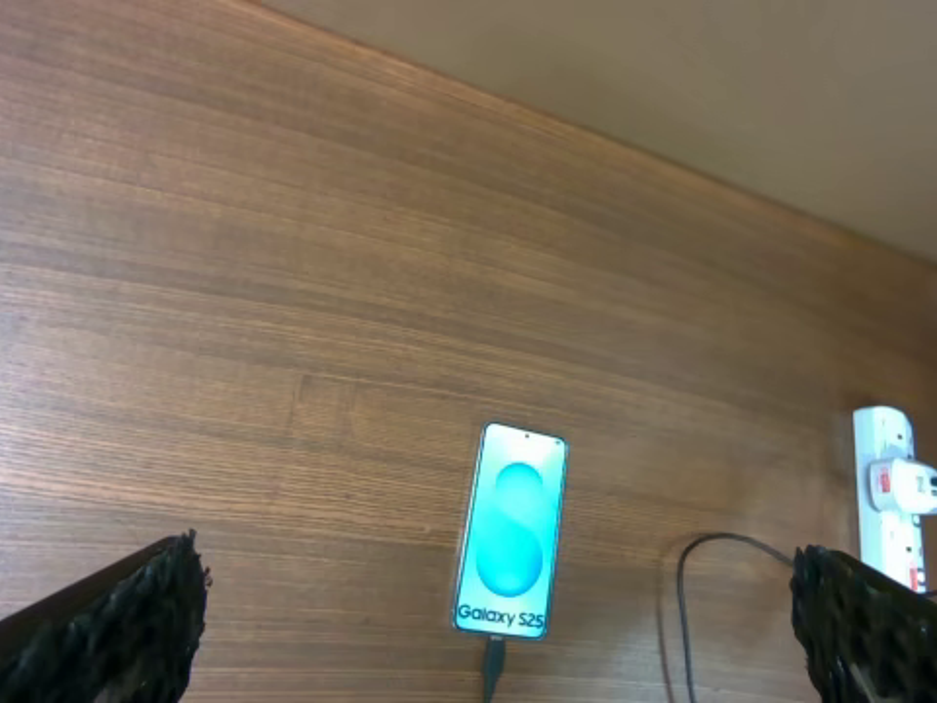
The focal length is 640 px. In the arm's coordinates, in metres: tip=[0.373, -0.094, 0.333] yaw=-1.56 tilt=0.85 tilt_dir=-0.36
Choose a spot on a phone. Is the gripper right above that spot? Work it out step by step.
Phone: at (504, 582)
Where the gripper would land: (297, 561)
Offset right in the image ≈ 0.143 m
Offset up in the image ≈ -0.013 m
Image right, in the arm's axes = (cos(yaw), sin(yaw)) = (cos(-1.56), sin(-1.56)) = (0.011, -1.000)
Image up, in the arm's axes = (-sin(yaw), cos(yaw)) = (1.000, 0.011)
Move = offset right × image right + offset up × image up = 0.143 × (0.011, -1.000) + (-0.013) × (1.000, 0.011) = (-0.011, -0.143) m
New position = tip + move = (0.373, -0.094) + (-0.011, -0.143) = (0.362, -0.237) m
Length of the move = √((-0.011)² + (-0.143)²) = 0.143 m
Lined up (within 0.02 m)? 0.143 ≥ 0.02, so no
